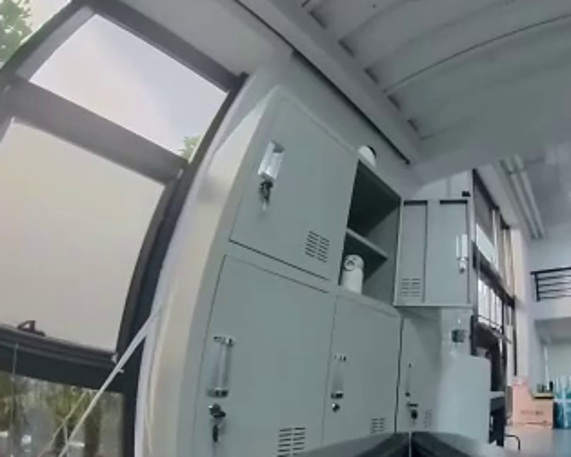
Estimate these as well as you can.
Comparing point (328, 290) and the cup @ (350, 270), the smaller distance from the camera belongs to point (328, 290).
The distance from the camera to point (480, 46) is 122 cm.
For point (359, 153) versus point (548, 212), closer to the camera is point (359, 153).
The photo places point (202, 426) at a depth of 42 cm.
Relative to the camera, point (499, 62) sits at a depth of 125 cm.
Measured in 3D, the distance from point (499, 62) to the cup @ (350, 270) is 159 cm.
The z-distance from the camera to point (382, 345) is 71 cm.
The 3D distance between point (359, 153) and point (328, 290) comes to 47 cm.
